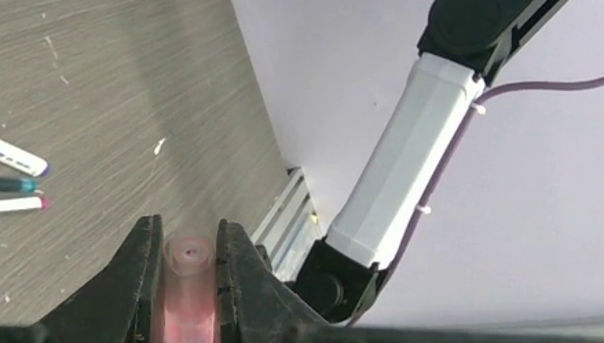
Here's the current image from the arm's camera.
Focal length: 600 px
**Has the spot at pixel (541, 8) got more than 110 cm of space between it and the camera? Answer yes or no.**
no

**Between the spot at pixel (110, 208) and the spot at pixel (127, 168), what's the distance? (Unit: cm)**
approximately 4.4 cm

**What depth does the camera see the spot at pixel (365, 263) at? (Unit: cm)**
approximately 55.1 cm

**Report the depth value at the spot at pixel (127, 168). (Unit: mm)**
approximately 486 mm

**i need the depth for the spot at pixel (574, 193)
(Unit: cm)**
approximately 80.2 cm

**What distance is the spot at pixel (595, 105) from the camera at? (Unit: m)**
approximately 0.758 m

